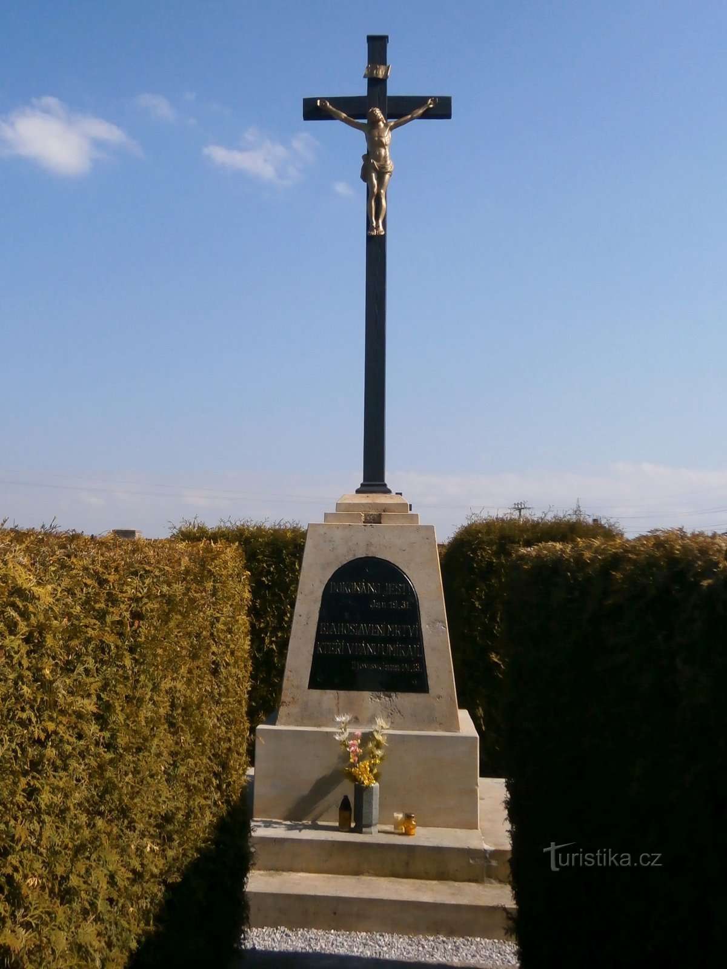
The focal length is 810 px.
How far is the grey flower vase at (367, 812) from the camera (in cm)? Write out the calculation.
Edge pixels: (366, 785), (365, 834)
Physical size ≈ 33.3 cm
Size in the image = √((366 - 365)² + (834 - 785)²) = 49 px
Distance = focal length · physical size / size in the image = 810 · 33.3 / 49 = 550.5 cm
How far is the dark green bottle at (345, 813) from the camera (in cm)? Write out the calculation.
Edge pixels: (345, 794), (345, 831)
Physical size ≈ 26.0 cm
Size in the image = 831 - 794 = 37 px
Distance = focal length · physical size / size in the image = 810 · 26.0 / 37 = 569.2 cm
